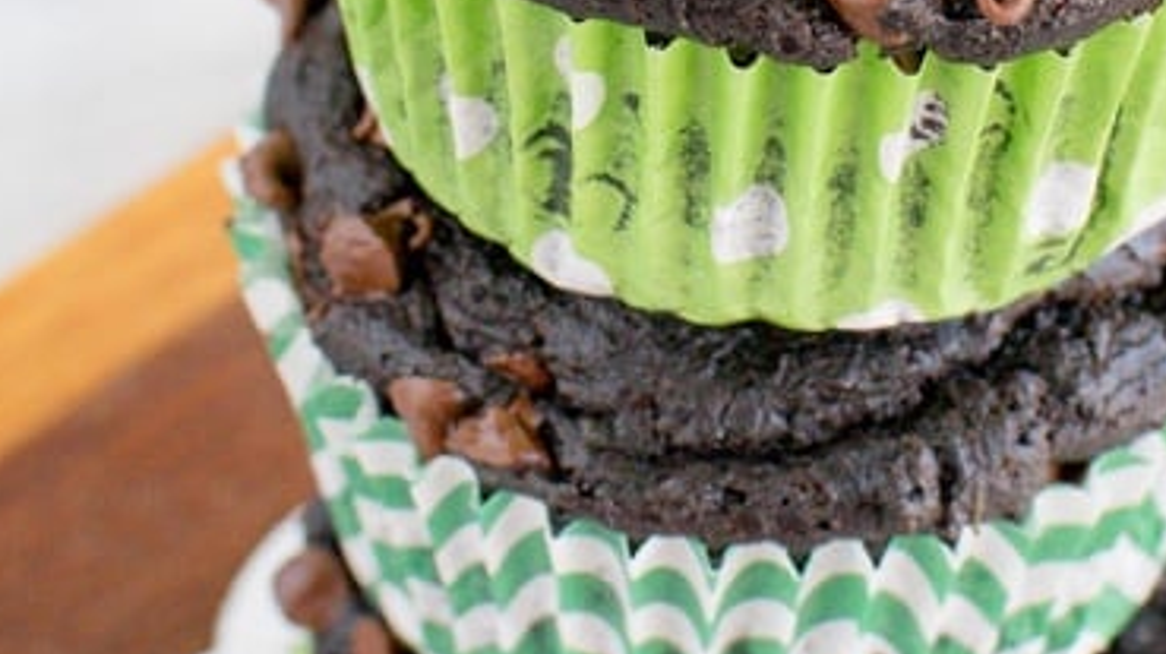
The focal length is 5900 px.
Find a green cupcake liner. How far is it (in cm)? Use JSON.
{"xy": [737, 608], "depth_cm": 40.0}
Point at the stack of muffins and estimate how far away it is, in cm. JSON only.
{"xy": [794, 191], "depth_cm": 37.9}
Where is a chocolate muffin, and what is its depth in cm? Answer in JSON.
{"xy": [756, 387], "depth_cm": 39.1}
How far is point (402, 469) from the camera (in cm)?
40.7
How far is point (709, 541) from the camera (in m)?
0.395
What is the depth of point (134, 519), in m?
0.477
